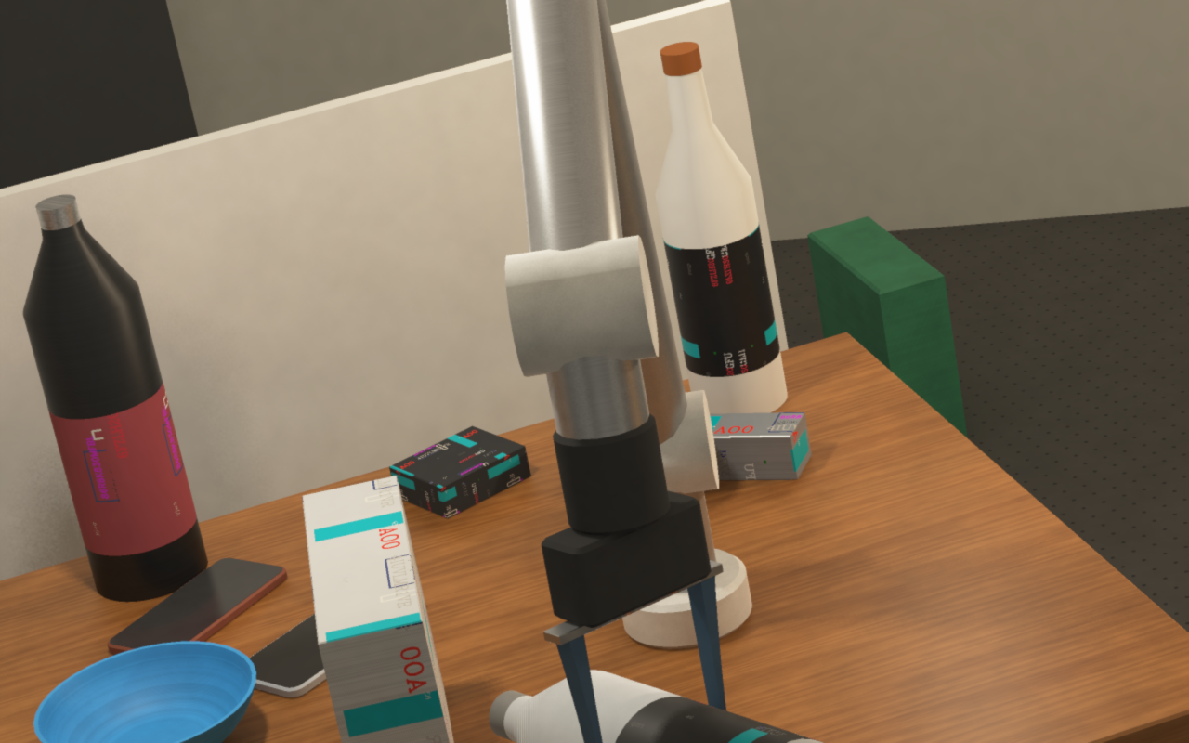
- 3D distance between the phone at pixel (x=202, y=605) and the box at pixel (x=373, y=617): 0.45 m
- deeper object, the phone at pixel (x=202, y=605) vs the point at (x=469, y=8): the point at (x=469, y=8)
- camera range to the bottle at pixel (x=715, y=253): 2.52 m
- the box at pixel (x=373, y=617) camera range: 2.01 m
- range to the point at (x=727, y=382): 2.56 m
